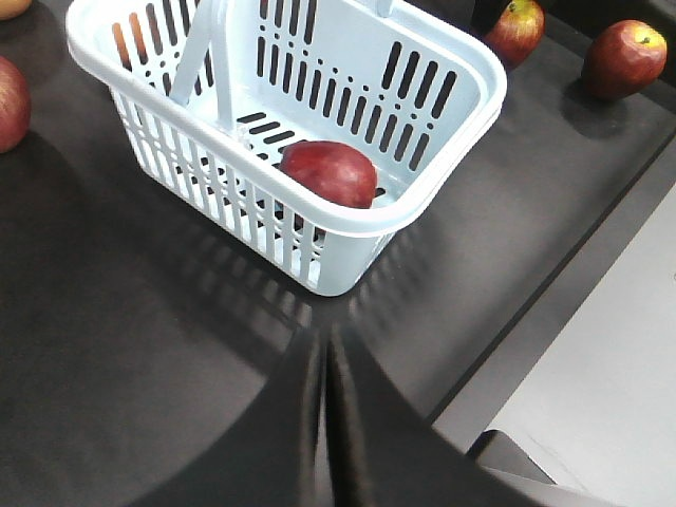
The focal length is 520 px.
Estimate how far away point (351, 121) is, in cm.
48.6
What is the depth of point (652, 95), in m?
0.61
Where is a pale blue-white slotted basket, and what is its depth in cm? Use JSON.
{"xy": [424, 206], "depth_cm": 31.2}
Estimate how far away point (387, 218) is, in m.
0.29
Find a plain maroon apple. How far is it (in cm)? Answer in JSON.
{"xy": [329, 172], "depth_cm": 40.1}
